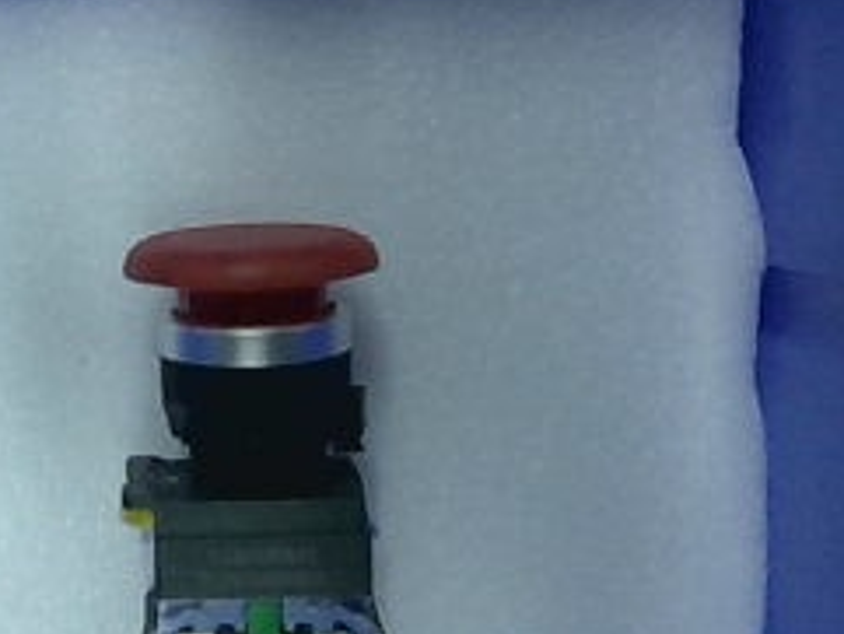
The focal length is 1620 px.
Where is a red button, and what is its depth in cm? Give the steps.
Position in the image: (260, 271)
Edges: (127, 274), (358, 274)
Size in the image = 358 - 127 = 231 px
Physical size: about 3.3 cm
Distance from the camera = focal length * physical size / size in the image = 1620 * 3.3 / 231 = 23.1 cm
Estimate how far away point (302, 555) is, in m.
0.238
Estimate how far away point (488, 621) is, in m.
0.271
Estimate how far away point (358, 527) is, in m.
0.238
